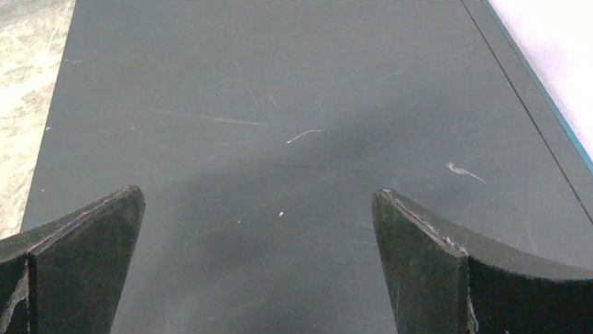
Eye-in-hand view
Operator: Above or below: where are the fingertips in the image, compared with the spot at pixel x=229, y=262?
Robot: above
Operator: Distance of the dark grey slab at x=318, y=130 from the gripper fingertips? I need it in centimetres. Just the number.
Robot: 7.7
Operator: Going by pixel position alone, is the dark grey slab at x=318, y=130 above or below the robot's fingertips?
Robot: above
